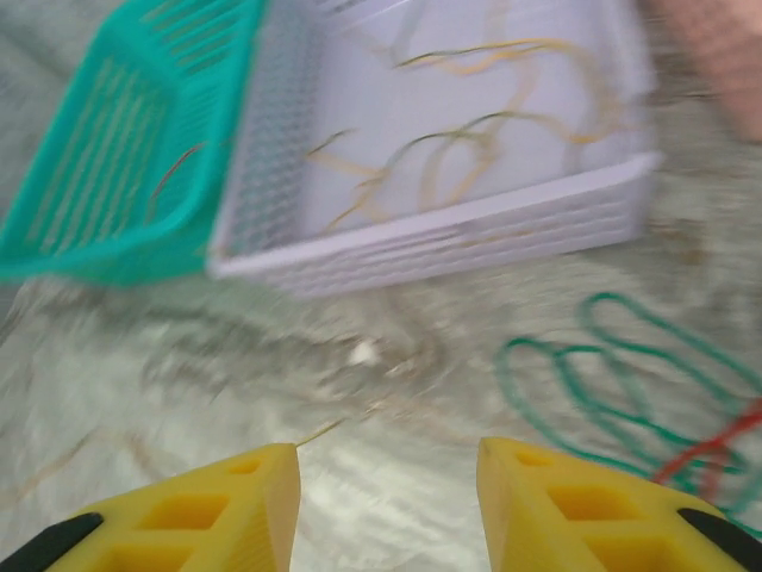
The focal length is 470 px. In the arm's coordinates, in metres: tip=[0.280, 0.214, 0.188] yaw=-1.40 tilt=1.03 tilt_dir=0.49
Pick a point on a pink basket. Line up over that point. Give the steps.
Pink basket: at (720, 30)
Spot straight below the gripper: (553, 508)
Gap right in the image ≈ 0.147 m
Gap up in the image ≈ 0.248 m
Image right, in the arm's axes = (cos(yaw), sin(yaw)) = (cos(-1.40), sin(-1.40)) = (0.170, -0.985)
Image up, in the arm's axes = (-sin(yaw), cos(yaw)) = (0.985, 0.170)
Move = gap right * image right + gap up * image up = 0.147 * (0.170, -0.985) + 0.248 * (0.985, 0.170) = (0.269, -0.103) m
Goal = tip + move = (0.280, 0.214) + (0.269, -0.103) = (0.549, 0.111) m
Distance to move = sqrt(0.269^2 + (-0.103)^2) = 0.288 m
Already lined up (within 0.02 m)? 0.288 >= 0.02, so no
